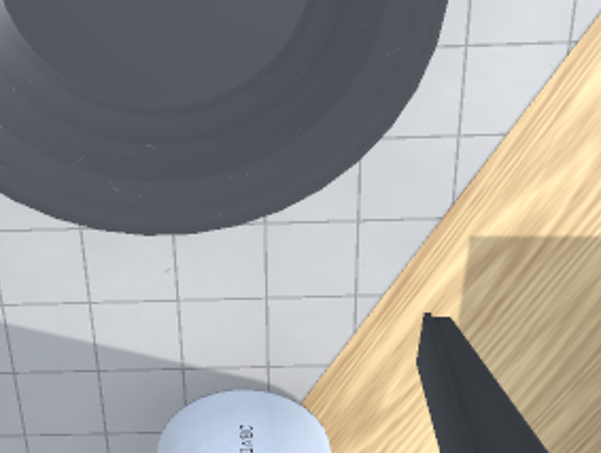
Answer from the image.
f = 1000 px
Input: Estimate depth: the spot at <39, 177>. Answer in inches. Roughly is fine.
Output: 12
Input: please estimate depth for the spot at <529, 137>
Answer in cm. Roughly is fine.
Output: 33
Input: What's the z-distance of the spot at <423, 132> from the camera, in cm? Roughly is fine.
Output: 32
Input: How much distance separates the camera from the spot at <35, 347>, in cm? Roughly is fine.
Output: 36
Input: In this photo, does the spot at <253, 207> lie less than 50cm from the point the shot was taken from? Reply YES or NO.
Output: YES
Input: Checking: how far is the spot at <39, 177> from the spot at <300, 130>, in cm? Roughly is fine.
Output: 8
